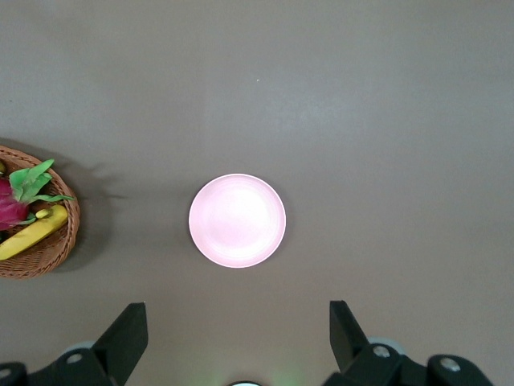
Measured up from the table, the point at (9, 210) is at 92 millimeters.
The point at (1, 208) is 97 millimeters above the table.
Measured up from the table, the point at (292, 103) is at 0 millimeters.
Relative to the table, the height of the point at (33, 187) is 90 millimeters.
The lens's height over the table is 639 millimeters.
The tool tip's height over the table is 486 millimeters.
